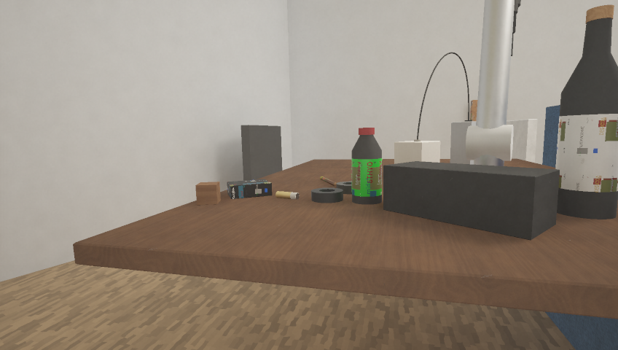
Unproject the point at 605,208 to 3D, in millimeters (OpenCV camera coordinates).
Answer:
(426, 49, 472)

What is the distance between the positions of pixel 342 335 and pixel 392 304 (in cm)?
33.0

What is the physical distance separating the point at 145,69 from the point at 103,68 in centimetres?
29.5

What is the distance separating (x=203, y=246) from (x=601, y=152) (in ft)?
1.83

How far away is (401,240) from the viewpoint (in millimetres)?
403

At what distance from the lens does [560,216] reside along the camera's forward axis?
497 millimetres

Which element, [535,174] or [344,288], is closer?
[344,288]

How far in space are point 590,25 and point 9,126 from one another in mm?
2445

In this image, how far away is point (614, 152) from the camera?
0.46m

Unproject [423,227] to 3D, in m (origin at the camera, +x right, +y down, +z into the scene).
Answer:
(0.159, 0.073, 0.458)

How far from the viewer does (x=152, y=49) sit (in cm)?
245.2

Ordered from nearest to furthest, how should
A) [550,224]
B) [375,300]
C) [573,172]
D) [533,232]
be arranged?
[533,232] < [550,224] < [573,172] < [375,300]

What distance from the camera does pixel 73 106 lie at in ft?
6.72

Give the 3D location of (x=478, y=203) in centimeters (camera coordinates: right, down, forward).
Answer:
(22.5, 3.7, 43.7)

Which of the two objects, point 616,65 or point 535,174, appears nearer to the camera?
point 535,174

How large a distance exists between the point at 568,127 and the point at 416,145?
0.43 meters

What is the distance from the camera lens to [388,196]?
1.811ft

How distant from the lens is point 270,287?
5.441 feet

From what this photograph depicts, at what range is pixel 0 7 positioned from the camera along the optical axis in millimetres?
1749

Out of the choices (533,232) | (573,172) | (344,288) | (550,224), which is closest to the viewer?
(344,288)

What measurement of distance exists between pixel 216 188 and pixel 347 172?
550mm

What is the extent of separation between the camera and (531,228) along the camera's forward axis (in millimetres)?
391
